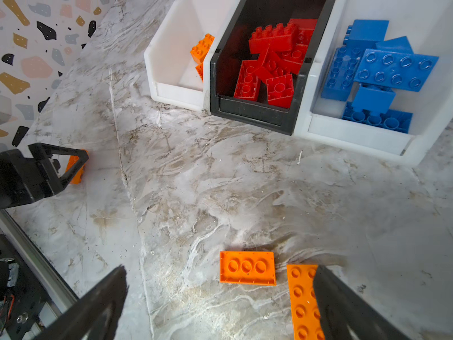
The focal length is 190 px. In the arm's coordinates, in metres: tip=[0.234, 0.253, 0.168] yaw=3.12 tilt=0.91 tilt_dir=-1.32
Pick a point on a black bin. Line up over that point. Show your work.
Black bin: at (255, 13)
Spot straight below the gripper: (258, 263)
Gap right in the picture: about 0.029 m
Gap up in the picture: about 0.322 m
Picture right, in the arm's axes = (cos(yaw), sin(yaw)) = (cos(3.12), sin(3.12)) = (-1.000, 0.022)
Picture up, in the arm's axes = (-sin(yaw), cos(yaw)) = (-0.022, -1.000)
Move = gap right * picture right + gap up * picture up = 0.029 * (-1.000, 0.022) + 0.322 * (-0.022, -1.000) = (-0.036, -0.321) m
Target = tip + move = (0.234, 0.253) + (-0.036, -0.321) = (0.198, -0.068) m
Distance to move = sqrt((-0.036)^2 + (-0.321)^2) = 0.323 m
Lined up to begin with (within 0.02 m)? 0.323 >= 0.02, so no
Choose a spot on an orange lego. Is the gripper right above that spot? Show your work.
Orange lego: at (246, 267)
Spot straight below the gripper: (258, 263)
Gap right in the picture: about -0.015 m
Gap up in the picture: about -0.004 m
Picture right, in the arm's axes = (cos(yaw), sin(yaw)) = (cos(3.12), sin(3.12)) = (-1.000, 0.022)
Picture up, in the arm's axes = (-sin(yaw), cos(yaw)) = (-0.022, -1.000)
Move = gap right * picture right + gap up * picture up = -0.015 * (-1.000, 0.022) + (-0.004) * (-0.022, -1.000) = (0.015, 0.004) m
Target = tip + move = (0.234, 0.253) + (0.015, 0.004) = (0.249, 0.257) m
Distance to move = sqrt(0.015^2 + 0.004^2) = 0.016 m
Lined up (within 0.02 m)? 0.016 < 0.02, so yes
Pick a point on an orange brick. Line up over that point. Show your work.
Orange brick: at (199, 52)
Spot straight below the gripper: (258, 263)
Gap right in the picture: about -0.075 m
Gap up in the picture: about 0.316 m
Picture right, in the arm's axes = (cos(yaw), sin(yaw)) = (cos(3.12), sin(3.12)) = (-1.000, 0.022)
Picture up, in the arm's axes = (-sin(yaw), cos(yaw)) = (-0.022, -1.000)
Move = gap right * picture right + gap up * picture up = -0.075 * (-1.000, 0.022) + 0.316 * (-0.022, -1.000) = (0.068, -0.318) m
Target = tip + move = (0.234, 0.253) + (0.068, -0.318) = (0.302, -0.065) m
Distance to move = sqrt(0.068^2 + (-0.318)^2) = 0.325 m
Lined up to begin with (within 0.02 m)? 0.325 >= 0.02, so no
